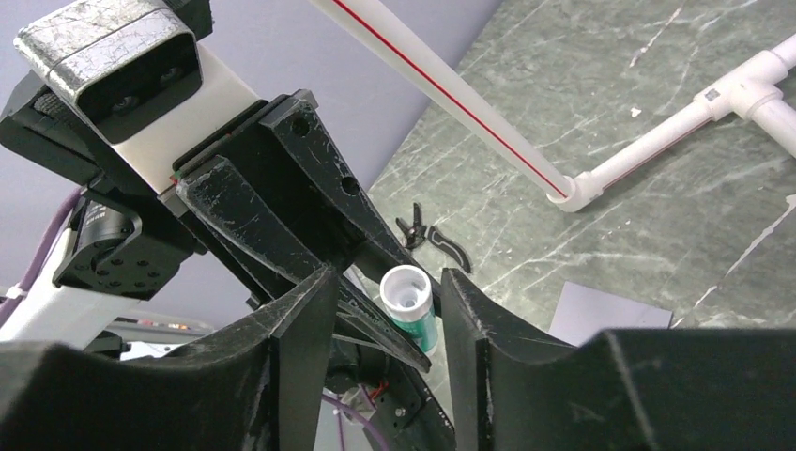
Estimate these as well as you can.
Measured across, the glue stick near (405, 288) comes to 2 cm.
Relative to the camera, the white pipe near (369, 21) sits at a depth of 23 cm.
From the look of it, the glue stick near (405, 288) is 16 cm from the camera.
